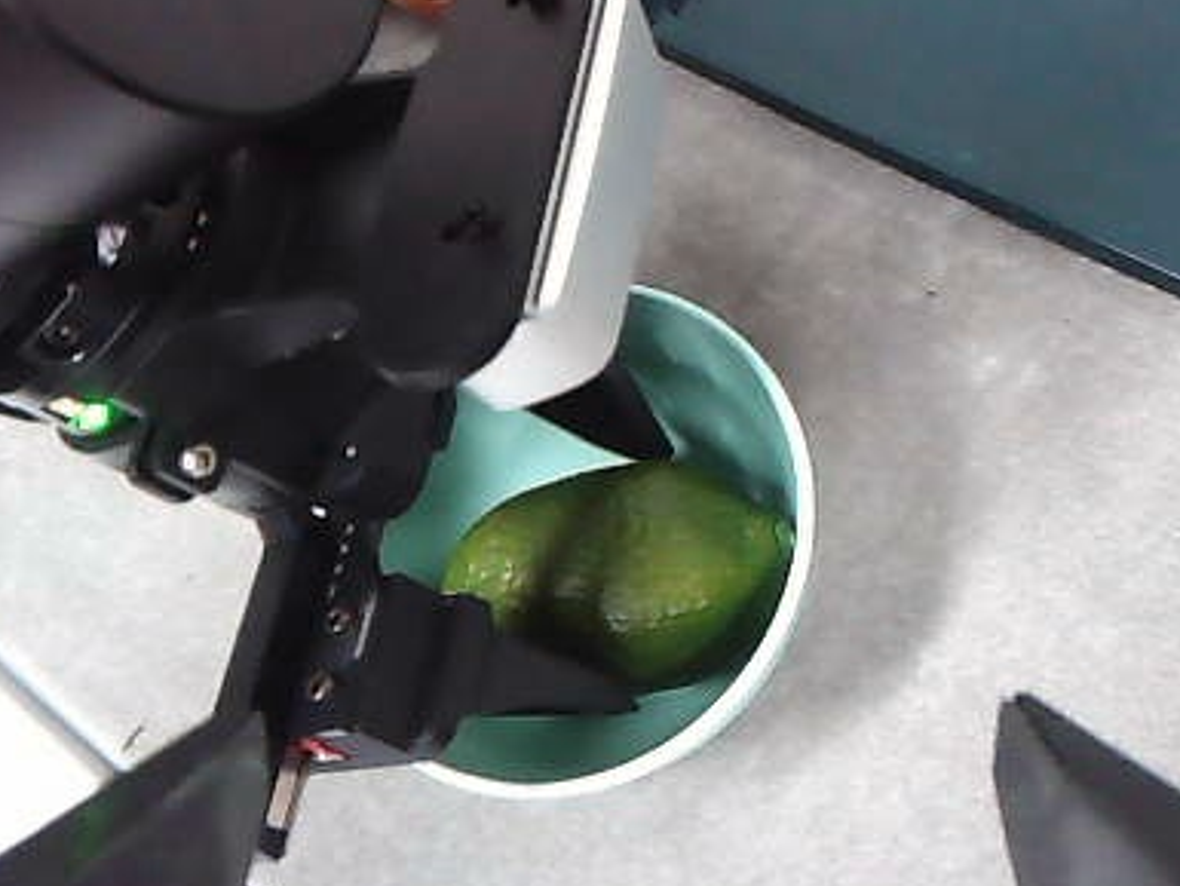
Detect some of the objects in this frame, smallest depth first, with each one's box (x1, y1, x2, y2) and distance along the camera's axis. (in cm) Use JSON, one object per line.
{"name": "green avocado", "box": [441, 460, 794, 690], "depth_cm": 30.2}
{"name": "mint green bowl", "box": [383, 288, 815, 797], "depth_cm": 33.3}

